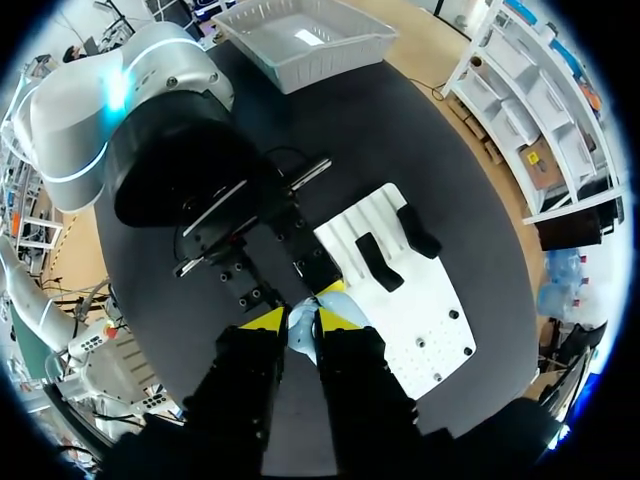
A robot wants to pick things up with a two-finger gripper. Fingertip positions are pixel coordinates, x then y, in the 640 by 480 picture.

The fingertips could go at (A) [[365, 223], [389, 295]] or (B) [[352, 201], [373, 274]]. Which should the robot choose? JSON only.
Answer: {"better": "A", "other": "finger_hits_object"}

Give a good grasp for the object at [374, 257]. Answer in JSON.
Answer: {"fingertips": [[359, 227], [390, 293]]}

